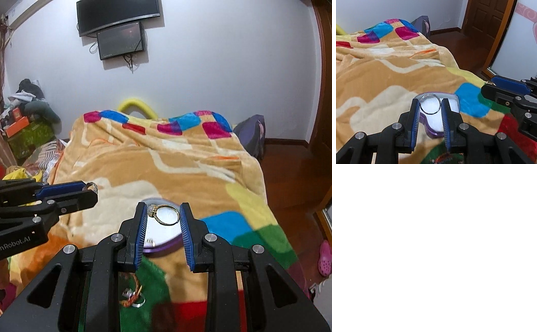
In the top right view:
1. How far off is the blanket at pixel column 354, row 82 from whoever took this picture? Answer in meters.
The camera is 0.249 m from the blanket at pixel column 354, row 82.
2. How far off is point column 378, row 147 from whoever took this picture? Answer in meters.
The camera is 0.059 m from point column 378, row 147.
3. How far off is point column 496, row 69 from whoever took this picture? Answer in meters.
The camera is 1.223 m from point column 496, row 69.
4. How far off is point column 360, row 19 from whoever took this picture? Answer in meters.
The camera is 1.001 m from point column 360, row 19.
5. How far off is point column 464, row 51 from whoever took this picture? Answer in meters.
The camera is 1.661 m from point column 464, row 51.
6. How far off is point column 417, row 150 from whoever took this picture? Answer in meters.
The camera is 0.190 m from point column 417, row 150.
